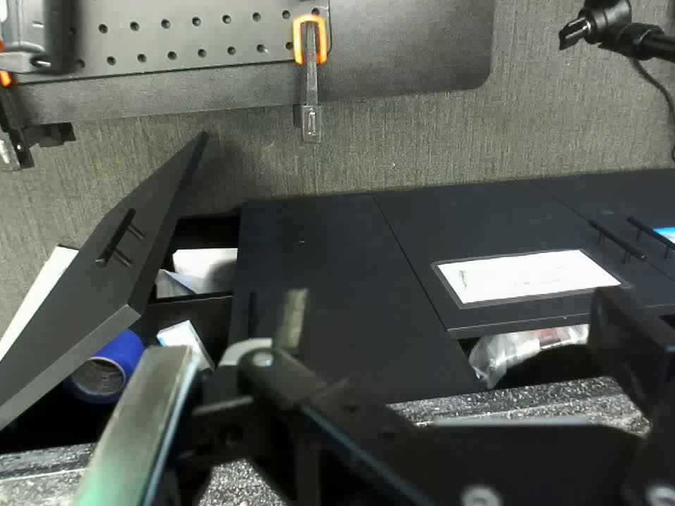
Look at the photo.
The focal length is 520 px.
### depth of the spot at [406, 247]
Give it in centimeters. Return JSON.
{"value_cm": 97.5}

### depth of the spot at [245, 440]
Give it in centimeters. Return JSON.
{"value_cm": 11.7}

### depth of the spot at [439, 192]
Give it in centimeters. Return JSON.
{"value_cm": 123.0}

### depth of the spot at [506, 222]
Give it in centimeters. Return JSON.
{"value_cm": 106.2}

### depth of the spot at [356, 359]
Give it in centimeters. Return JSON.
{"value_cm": 69.0}

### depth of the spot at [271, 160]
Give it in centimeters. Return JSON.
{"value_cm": 126.4}

